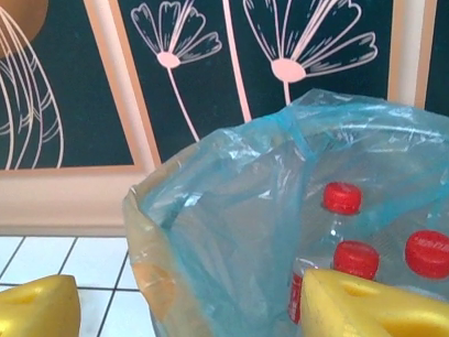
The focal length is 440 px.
Q1. Sideways adjustment for the red cap located at (x=431, y=250) (cm)? Answer in JSON. Use signs: + is right.
A1. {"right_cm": 16.5}

Q2. How far in the gripper's pointing direction does the red cap located at (x=431, y=250) lie beyond the fingertips (cm)? Answer in JSON.
A2. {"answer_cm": 15.3}

